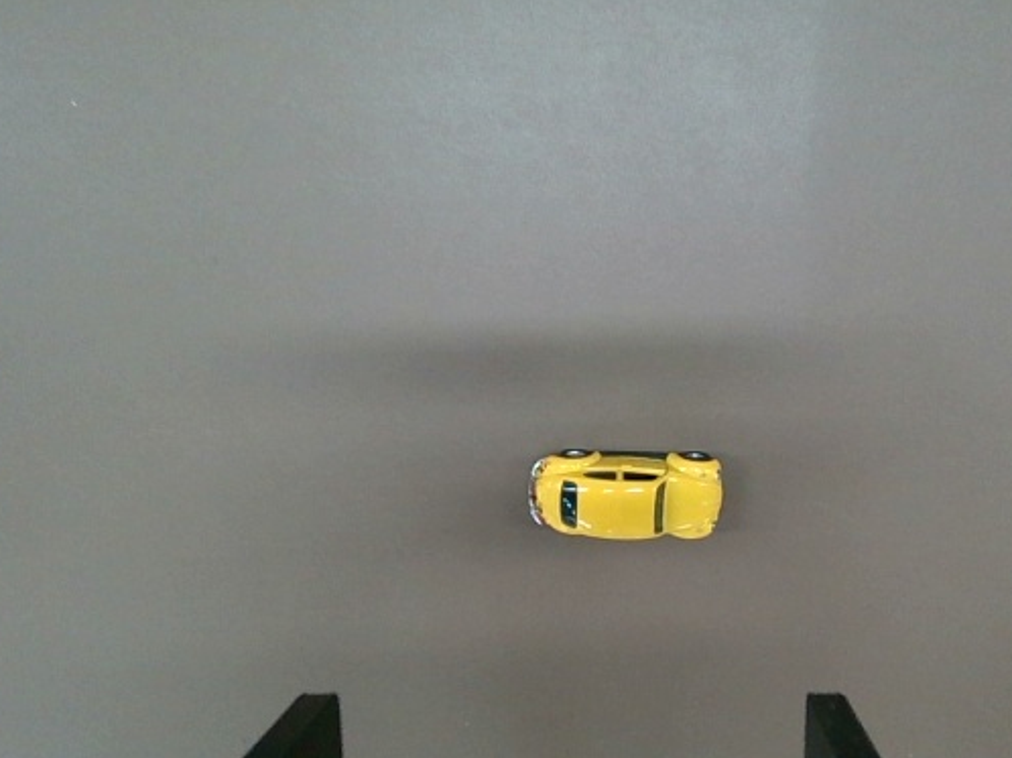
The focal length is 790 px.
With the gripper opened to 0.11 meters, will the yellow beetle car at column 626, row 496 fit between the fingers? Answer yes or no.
yes
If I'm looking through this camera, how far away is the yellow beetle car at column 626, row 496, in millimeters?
422 millimeters
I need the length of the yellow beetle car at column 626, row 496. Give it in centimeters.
10.8 centimeters
